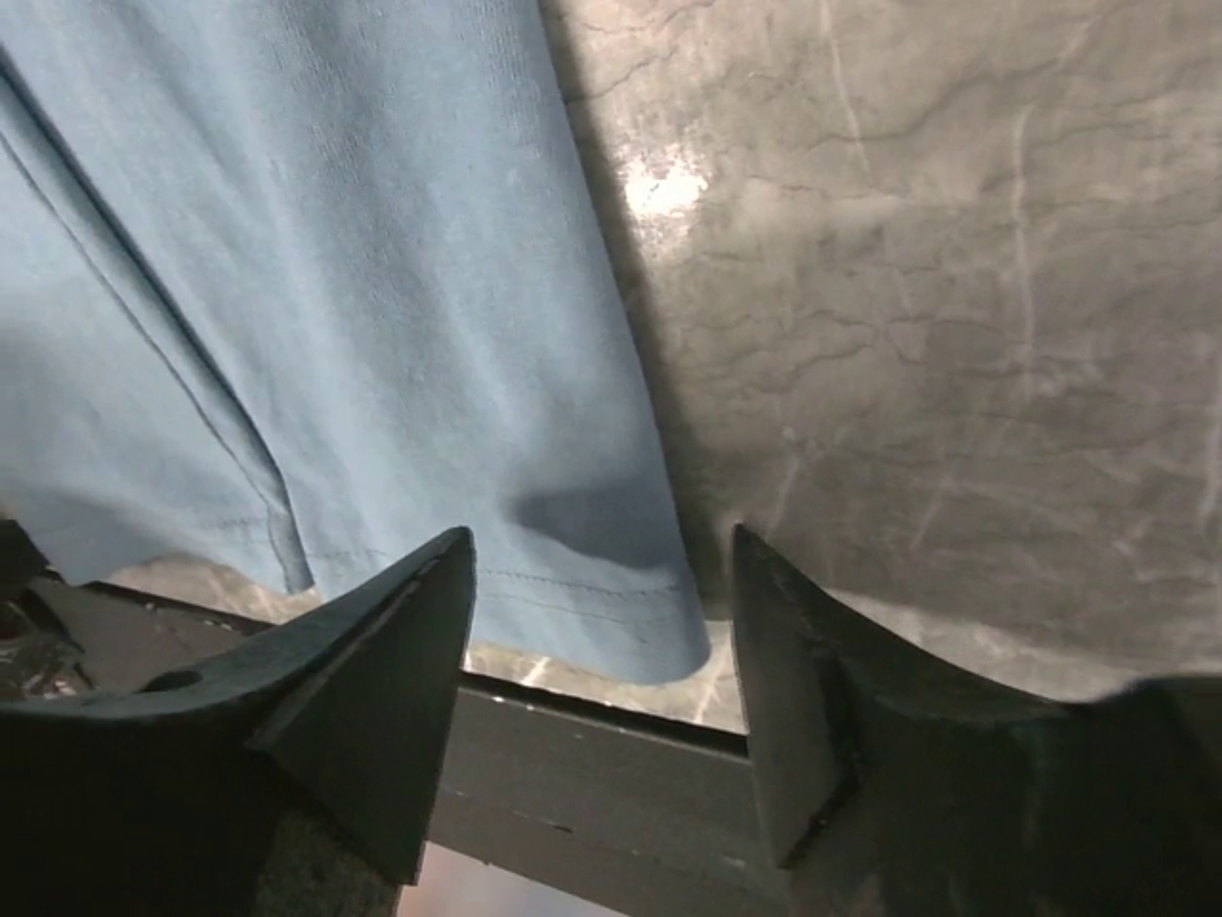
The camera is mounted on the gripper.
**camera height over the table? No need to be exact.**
0.11 metres.

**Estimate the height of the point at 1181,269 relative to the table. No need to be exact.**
0.00 metres.

